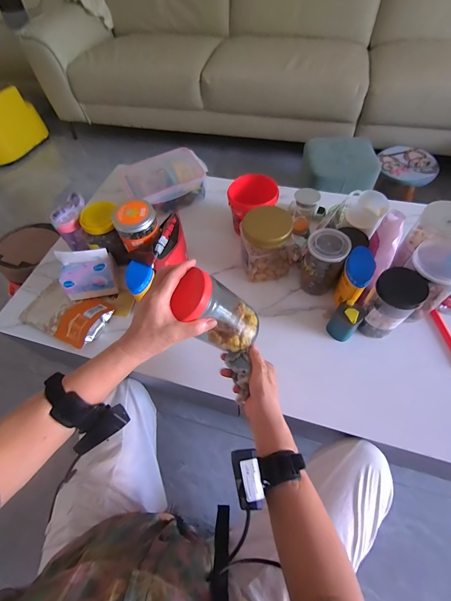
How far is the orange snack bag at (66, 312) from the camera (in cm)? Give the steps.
Endpoints: (35, 298), (101, 330)
True span ≈ 18.2 cm
Apparent span = √((101 - 35)² + (330 - 298)²) = 73 px
Focal length ≈ 280 px
Depth = focal length × true span / apparent span = 280 × 18.2 / 73 = 69.8 cm
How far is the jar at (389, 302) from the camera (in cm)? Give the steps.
Endpoints: (408, 268), (381, 338)
True span ≈ 15.4 cm
Apparent span = √((408 - 381)² + (338 - 268)²) = 75 px
Depth = focal length × true span / apparent span = 280 × 15.4 / 75 = 57.5 cm
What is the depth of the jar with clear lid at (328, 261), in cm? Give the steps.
Endpoints: (335, 229), (306, 293)
True span ≈ 16.2 cm
Apparent span = √((335 - 306)² + (293 - 229)²) = 70 px
Depth = focal length × true span / apparent span = 280 × 16.2 / 70 = 64.8 cm
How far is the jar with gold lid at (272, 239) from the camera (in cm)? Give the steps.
Endpoints: (267, 206), (267, 281)
True span ≈ 18.3 cm
Apparent span = 281 - 206 = 75 px
Depth = focal length × true span / apparent span = 280 × 18.3 / 75 = 68.3 cm
